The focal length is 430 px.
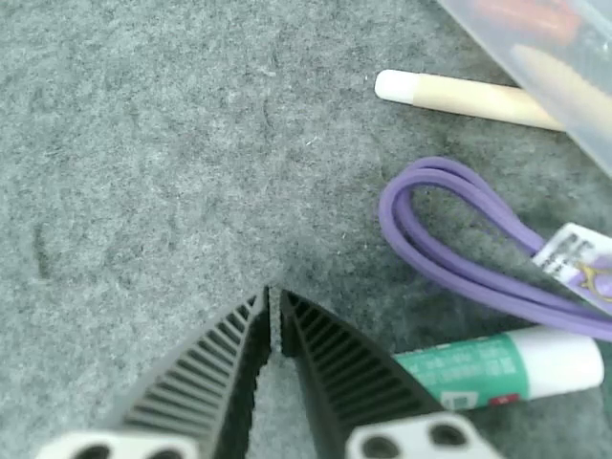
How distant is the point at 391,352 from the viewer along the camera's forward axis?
14.8 centimetres

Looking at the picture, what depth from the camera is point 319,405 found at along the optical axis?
8.5 cm

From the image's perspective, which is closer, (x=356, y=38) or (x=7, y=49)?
(x=356, y=38)

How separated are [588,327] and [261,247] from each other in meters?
0.11

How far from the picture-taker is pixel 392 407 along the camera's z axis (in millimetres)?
81

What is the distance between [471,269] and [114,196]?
0.14 m

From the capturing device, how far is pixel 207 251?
0.545 feet

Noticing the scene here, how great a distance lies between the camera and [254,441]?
0.480ft

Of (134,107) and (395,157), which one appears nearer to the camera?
(395,157)

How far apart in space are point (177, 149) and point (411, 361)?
12.2 centimetres

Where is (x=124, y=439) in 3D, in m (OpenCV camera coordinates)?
(-0.029, 0.034, 0.070)

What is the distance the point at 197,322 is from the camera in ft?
0.52

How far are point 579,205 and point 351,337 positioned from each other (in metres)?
0.10

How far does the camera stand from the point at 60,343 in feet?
0.54

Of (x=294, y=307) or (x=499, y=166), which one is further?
(x=499, y=166)

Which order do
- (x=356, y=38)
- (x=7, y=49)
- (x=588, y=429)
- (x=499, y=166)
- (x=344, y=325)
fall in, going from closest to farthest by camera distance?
(x=344, y=325)
(x=588, y=429)
(x=499, y=166)
(x=356, y=38)
(x=7, y=49)

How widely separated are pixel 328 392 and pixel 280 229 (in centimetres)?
8.6

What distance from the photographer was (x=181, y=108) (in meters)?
0.18

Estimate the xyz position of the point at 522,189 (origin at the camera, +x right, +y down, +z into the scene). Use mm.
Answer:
(79, -14, 157)

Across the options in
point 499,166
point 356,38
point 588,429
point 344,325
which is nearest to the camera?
point 344,325

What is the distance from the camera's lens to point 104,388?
0.515 feet

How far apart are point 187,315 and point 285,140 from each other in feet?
0.26

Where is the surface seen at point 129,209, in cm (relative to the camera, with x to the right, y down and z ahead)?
(-7.0, -0.8, 17.4)
